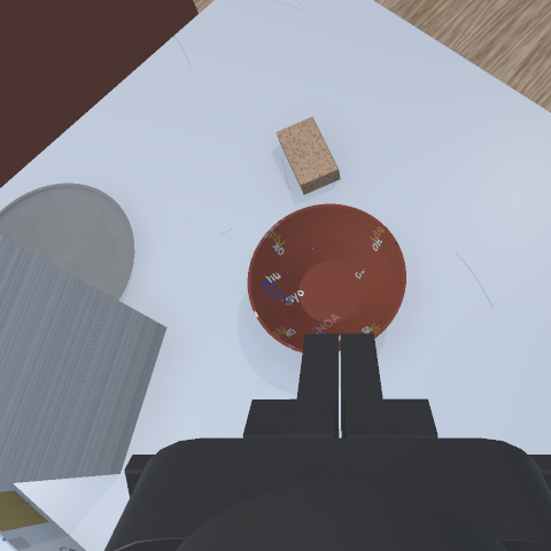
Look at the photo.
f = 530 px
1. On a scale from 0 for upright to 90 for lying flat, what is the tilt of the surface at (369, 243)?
39°
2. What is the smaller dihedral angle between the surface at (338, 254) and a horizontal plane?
46°
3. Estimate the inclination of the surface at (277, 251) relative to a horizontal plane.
52°
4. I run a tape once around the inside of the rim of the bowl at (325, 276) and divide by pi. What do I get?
0.108 m
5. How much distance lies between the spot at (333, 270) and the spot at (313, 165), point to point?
0.087 m
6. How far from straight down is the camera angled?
22°
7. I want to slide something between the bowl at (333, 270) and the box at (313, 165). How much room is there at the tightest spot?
0.037 m
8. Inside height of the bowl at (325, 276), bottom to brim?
0.036 m
